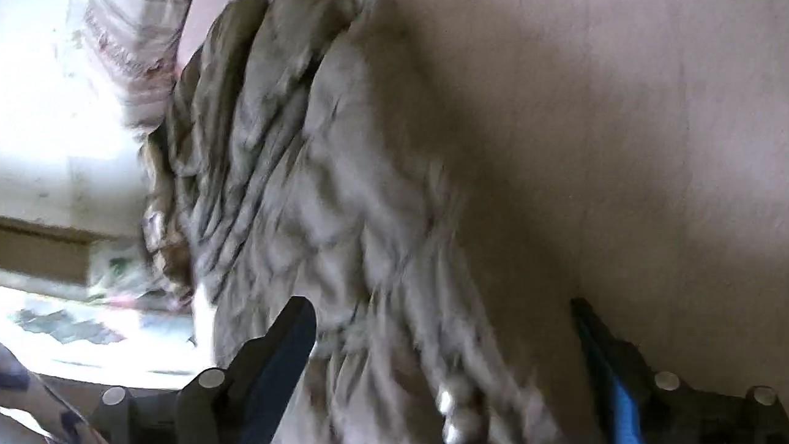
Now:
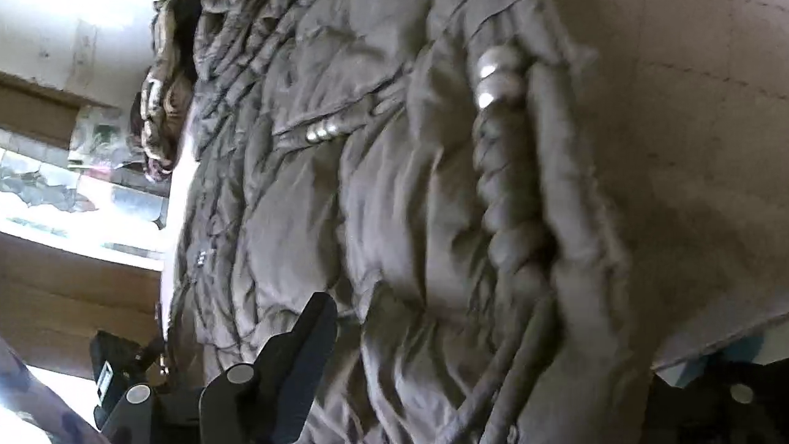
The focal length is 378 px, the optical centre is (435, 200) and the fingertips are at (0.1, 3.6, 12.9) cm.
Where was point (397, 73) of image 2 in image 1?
[354, 315]
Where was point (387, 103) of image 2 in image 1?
[352, 339]
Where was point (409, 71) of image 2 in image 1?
[364, 317]
